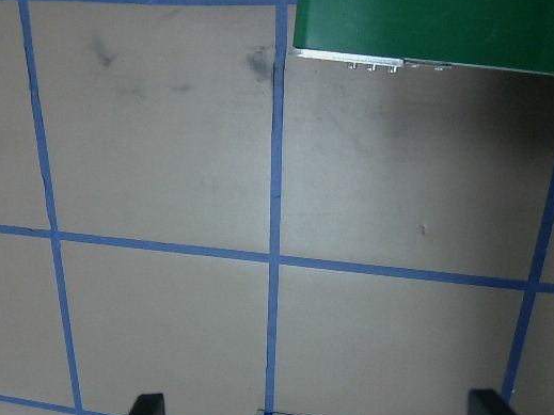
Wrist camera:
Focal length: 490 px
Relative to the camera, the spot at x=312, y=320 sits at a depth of 0.505 m.
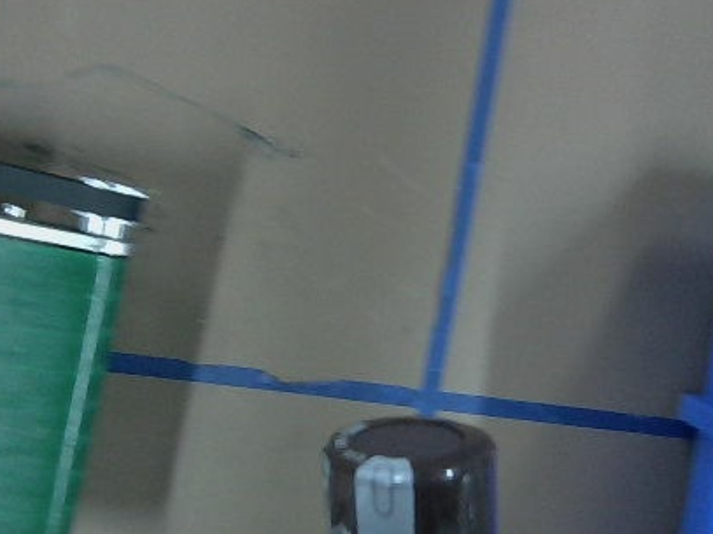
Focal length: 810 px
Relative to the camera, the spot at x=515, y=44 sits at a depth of 0.382 m.
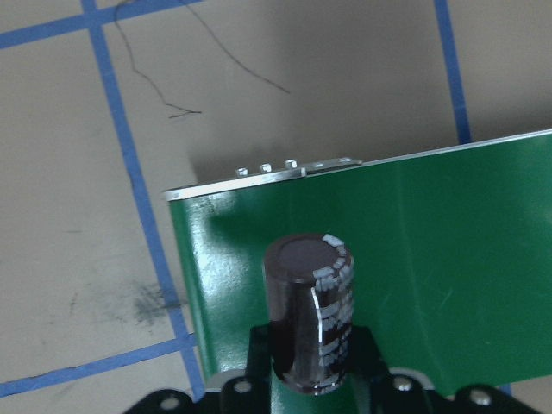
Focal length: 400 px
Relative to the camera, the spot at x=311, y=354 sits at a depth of 0.137 m.
